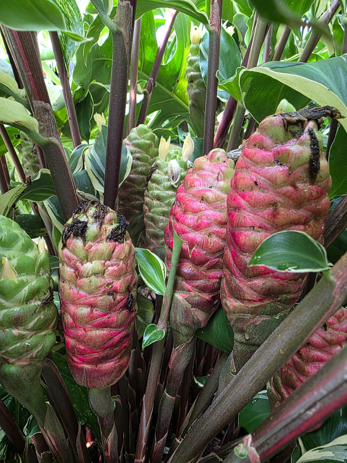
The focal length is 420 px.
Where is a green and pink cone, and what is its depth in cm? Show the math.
Pixel: (268, 210)
Edge pixels: (224, 384), (298, 111)
Apparent size = √((298 − 224)² + (384 − 111)²) = 283 px
True size ≈ 14.0 cm
Distance = focal length × true size / apparent size = 420 × 14.0 / 283 = 20.8 cm
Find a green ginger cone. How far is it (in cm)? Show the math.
Pixel: (163, 192)
Edge pixels: (149, 250), (189, 135)
Apparent size = √((189 − 149)² + (250 − 135)²) = 122 px
True size ≈ 8.8 cm
Distance = focal length × true size / apparent size = 420 × 8.8 / 122 = 30.3 cm
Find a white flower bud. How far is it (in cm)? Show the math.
Pixel: (187, 147)
Edge pixels: (185, 161), (190, 133)
Apparent size = √((190 − 185)² + (161 − 133)²) = 28 px
True size ≈ 2.2 cm
Distance = focal length × true size / apparent size = 420 × 2.2 / 28 = 33.0 cm
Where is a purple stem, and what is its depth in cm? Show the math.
Pixel: (156, 66)
Edge pixels: (138, 125), (174, 10)
Apparent size = √((174 − 138)² + (125 − 10)²) = 121 px
True size ≈ 12.7 cm
Distance = focal length × true size / apparent size = 420 × 12.7 / 121 = 44.1 cm
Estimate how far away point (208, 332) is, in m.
0.268
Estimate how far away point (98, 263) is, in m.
0.229
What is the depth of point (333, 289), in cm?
17.8
